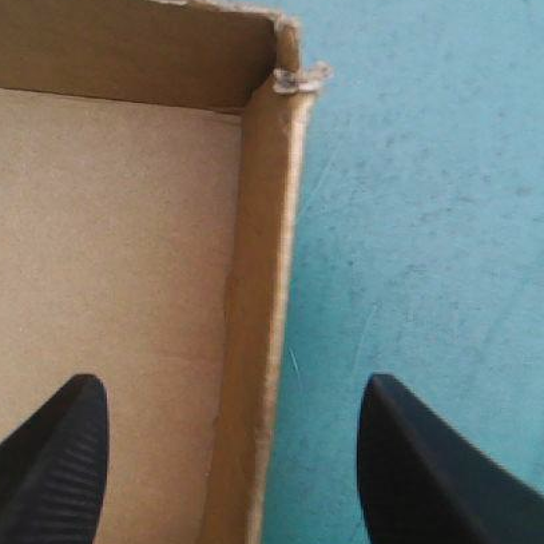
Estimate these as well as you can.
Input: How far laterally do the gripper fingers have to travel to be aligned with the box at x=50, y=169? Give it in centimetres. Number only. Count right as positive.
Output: -6.6
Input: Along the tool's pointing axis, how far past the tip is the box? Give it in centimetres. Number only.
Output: 13.8
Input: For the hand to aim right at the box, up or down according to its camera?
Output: up
